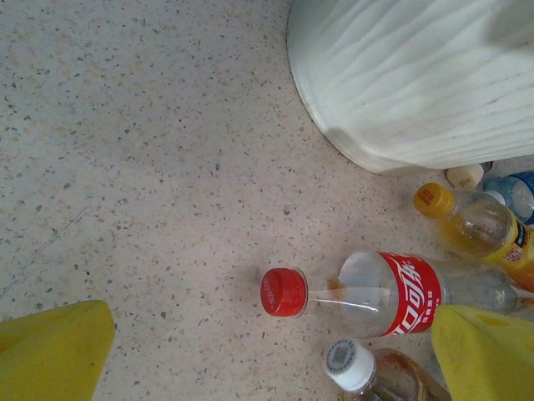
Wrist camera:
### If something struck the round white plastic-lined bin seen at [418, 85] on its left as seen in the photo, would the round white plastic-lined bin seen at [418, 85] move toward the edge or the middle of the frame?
the edge

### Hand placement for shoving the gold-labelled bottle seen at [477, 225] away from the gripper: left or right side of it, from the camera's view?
left

